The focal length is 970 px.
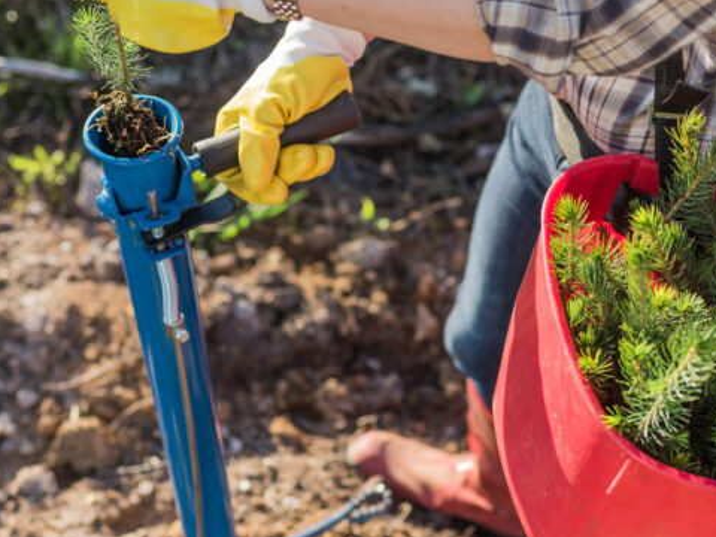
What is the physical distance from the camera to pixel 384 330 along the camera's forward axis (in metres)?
2.44

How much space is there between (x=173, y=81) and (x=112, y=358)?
85 centimetres

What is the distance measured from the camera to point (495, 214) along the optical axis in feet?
5.39

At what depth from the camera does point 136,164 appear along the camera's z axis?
1.11m

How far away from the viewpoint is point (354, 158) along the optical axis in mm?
2677

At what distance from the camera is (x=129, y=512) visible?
6.75 ft

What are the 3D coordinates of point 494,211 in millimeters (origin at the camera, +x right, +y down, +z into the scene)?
(232, -98, 1649)

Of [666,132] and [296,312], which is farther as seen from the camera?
[296,312]

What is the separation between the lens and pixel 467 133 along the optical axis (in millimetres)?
2755

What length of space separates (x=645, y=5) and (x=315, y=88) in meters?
0.49

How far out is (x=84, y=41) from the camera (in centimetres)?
116

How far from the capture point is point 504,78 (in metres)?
2.75

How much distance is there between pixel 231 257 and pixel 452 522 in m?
0.84

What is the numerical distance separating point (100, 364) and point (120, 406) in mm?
115

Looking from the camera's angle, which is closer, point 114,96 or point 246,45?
point 114,96

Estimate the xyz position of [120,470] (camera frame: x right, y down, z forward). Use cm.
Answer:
(-52, 44, 214)

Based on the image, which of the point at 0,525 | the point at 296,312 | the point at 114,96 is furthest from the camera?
the point at 296,312

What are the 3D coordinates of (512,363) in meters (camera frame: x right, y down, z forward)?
(0.20, 0.12, 1.24)

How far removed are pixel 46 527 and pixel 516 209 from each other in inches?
46.0

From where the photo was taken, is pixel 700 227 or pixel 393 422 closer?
pixel 700 227

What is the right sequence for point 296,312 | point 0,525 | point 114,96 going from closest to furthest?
point 114,96 < point 0,525 < point 296,312

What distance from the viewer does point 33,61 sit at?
2.74 m

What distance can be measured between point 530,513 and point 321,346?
121 cm
